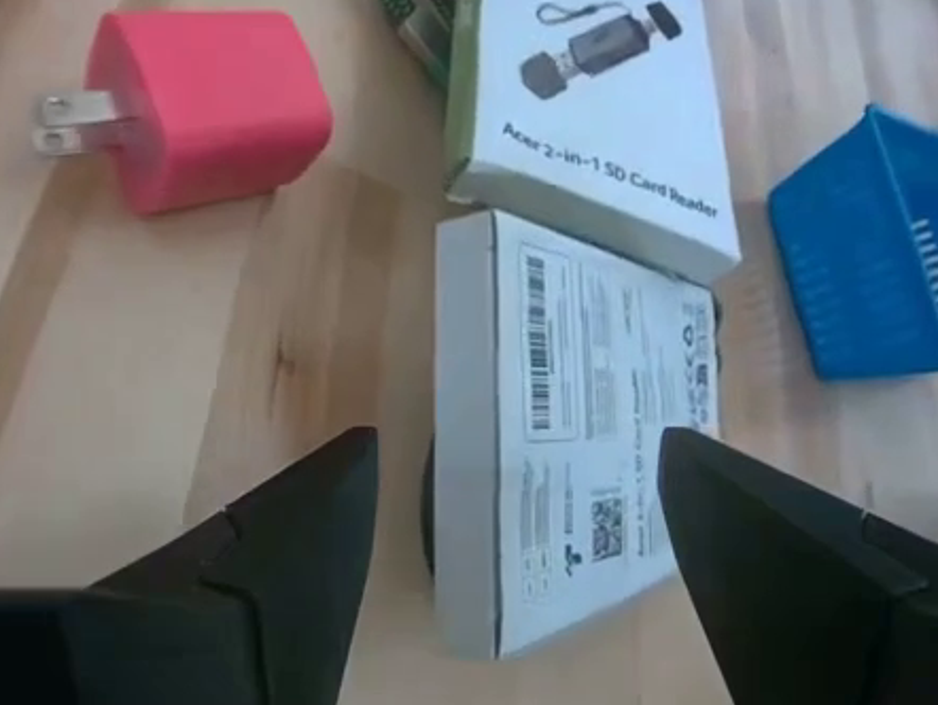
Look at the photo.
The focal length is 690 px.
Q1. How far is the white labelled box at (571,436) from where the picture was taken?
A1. approximately 14.8 centimeters

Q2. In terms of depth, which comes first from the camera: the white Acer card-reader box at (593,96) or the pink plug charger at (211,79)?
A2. the pink plug charger

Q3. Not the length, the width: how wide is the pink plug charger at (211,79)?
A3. approximately 5.6 centimeters

